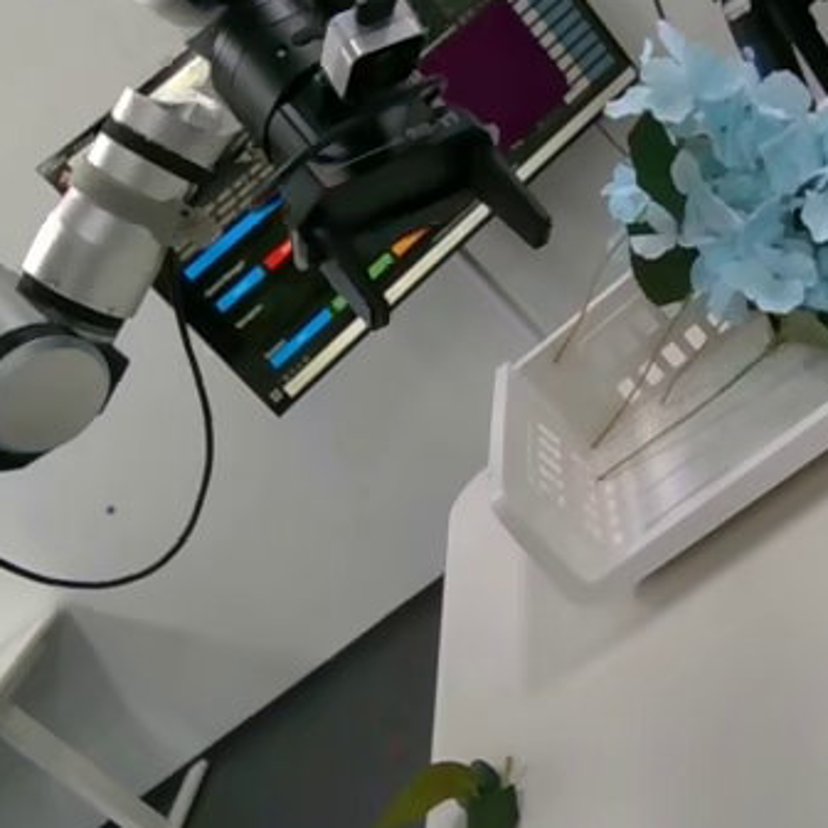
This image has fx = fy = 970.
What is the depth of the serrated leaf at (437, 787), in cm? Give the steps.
True size ≈ 6.0 cm
Edges: (384, 813), (471, 772)
Apparent size = sqrt((471 - 384)^2 + (813 - 772)^2) = 96 px
Distance from the camera = focal length * true size / apparent size = 970 * 6.0 / 96 = 60.6 cm
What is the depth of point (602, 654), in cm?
64.9
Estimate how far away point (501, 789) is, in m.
0.61
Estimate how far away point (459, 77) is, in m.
2.14
